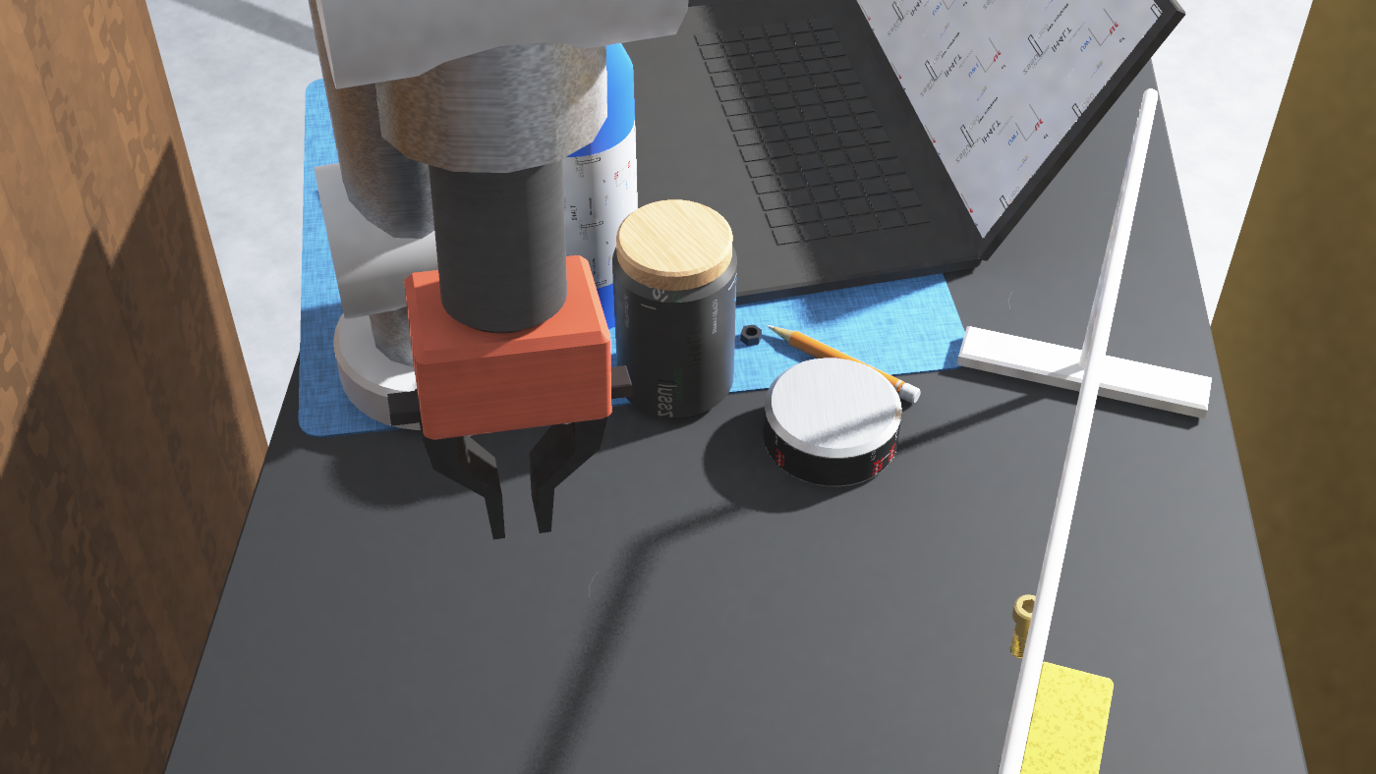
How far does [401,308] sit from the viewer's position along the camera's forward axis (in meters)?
1.01

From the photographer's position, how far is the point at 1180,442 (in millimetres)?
1048

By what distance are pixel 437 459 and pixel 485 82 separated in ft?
0.53

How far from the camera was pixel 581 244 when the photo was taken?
105.7cm

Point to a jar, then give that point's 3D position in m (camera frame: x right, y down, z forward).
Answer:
[675, 306], at (-0.007, -0.048, 0.983)

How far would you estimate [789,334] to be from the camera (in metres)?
1.10

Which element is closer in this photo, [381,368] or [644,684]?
[644,684]

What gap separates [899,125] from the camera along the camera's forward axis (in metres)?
1.25

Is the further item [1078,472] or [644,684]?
[644,684]

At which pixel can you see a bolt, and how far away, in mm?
(1022, 624), 814 mm

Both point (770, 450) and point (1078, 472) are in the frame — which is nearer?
point (1078, 472)

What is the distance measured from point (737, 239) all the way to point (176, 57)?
6.460 ft

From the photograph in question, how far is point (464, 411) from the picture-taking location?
556 mm

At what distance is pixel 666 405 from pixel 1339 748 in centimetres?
61.3

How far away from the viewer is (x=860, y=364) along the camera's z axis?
1047 mm

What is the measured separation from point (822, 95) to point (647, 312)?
0.36 m

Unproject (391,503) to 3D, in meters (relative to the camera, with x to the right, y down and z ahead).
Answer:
(-0.181, 0.071, 1.014)

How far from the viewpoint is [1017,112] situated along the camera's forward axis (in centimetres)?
114.6

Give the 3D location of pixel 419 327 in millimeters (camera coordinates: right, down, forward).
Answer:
(-90, -20, 552)
